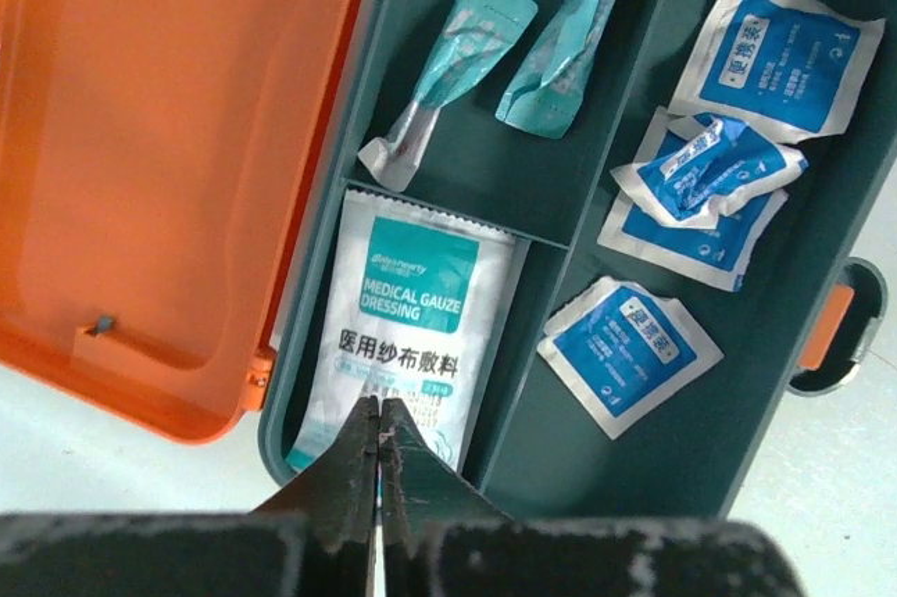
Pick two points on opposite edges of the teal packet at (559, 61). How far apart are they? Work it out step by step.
True size ≈ 1.9 cm
Endpoints: (533, 48), (588, 76)
Size in pixels = √((588 - 533)² + (76 - 48)²) = 62 px
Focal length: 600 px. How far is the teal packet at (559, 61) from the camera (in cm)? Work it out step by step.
Depth = focal length · true size / size in pixels = 600 · 1.9 / 62 = 18.4 cm
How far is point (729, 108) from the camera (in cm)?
18.3
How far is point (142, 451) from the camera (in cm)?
34.9
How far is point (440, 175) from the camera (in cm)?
20.2
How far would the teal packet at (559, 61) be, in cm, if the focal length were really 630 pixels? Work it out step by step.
Depth = focal length · true size / size in pixels = 630 · 1.9 / 62 = 19.3 cm
